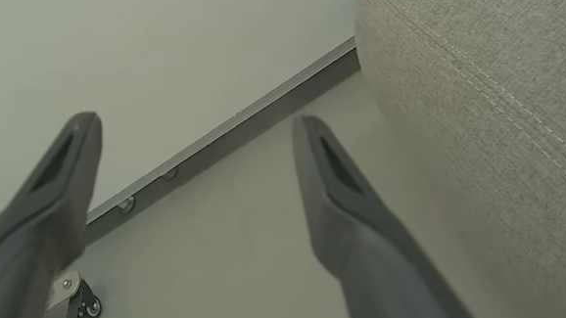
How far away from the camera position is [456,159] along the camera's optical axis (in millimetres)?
309

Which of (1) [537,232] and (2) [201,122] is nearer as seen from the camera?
(1) [537,232]

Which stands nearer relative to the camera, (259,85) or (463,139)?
(463,139)

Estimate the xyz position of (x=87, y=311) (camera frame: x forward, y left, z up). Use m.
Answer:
(0.768, 0.313, -0.249)

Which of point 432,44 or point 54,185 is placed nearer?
point 54,185

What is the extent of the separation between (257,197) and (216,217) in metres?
0.08

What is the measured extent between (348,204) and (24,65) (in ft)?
2.18

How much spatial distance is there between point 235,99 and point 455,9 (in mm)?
496

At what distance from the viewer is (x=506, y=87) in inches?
10.41

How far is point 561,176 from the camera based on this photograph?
9.38 inches

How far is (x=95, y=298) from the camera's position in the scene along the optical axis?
78.6cm

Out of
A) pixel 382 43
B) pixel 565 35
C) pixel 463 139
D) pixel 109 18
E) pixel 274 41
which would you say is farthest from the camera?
pixel 274 41

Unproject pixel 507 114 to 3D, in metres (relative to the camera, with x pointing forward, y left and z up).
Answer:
(0.263, -0.109, 0.023)

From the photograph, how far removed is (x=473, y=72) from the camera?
283 mm

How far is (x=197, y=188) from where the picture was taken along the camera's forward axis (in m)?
0.85

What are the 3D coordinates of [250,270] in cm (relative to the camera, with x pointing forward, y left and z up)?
(70.5, 4.8, -15.5)

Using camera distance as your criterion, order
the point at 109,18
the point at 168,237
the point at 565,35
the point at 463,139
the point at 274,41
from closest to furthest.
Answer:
the point at 565,35
the point at 463,139
the point at 109,18
the point at 274,41
the point at 168,237

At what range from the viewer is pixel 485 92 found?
0.905ft

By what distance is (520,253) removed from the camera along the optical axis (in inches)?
10.94

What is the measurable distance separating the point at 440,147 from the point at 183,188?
24.21 inches

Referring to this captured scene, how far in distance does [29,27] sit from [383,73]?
47.8 cm

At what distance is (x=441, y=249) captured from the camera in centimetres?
59.8
